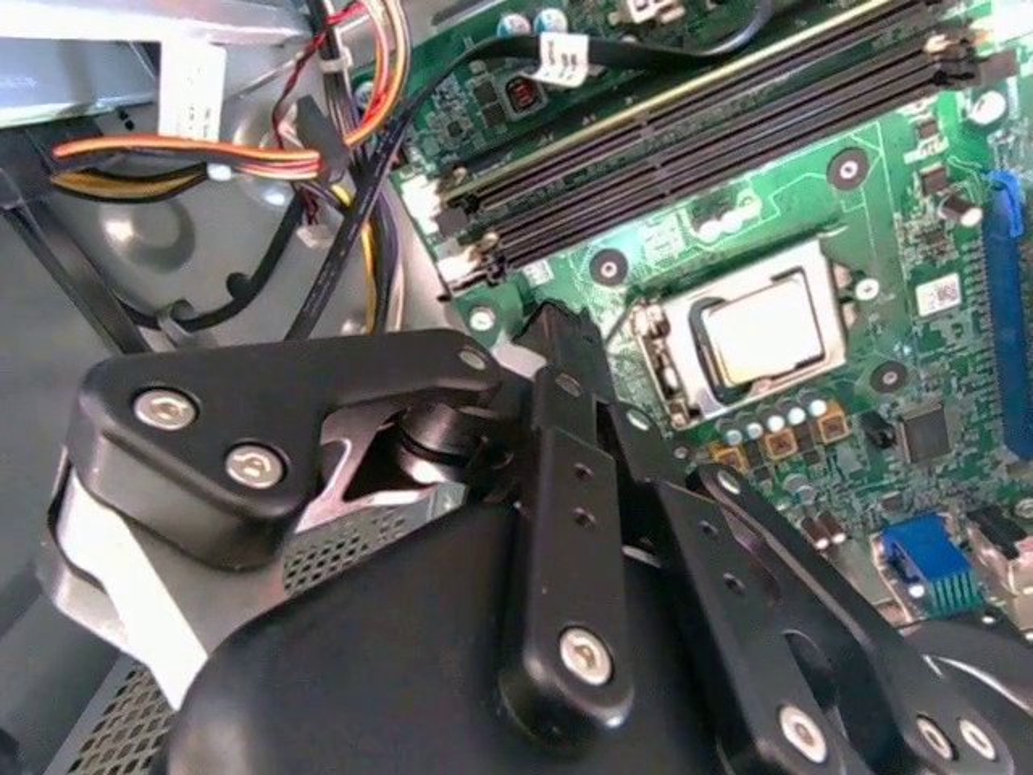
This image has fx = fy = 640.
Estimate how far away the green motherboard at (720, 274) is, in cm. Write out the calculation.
Real size ≈ 17.4 cm
Edge pixels: (441, 274), (1022, 274)
Size in the image = 1022 - 441 = 581 px
Distance from the camera = focal length · real size / size in the image = 640 · 17.4 / 581 = 19.2 cm
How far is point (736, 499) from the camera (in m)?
0.115
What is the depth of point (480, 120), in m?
0.182
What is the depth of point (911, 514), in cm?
24.8
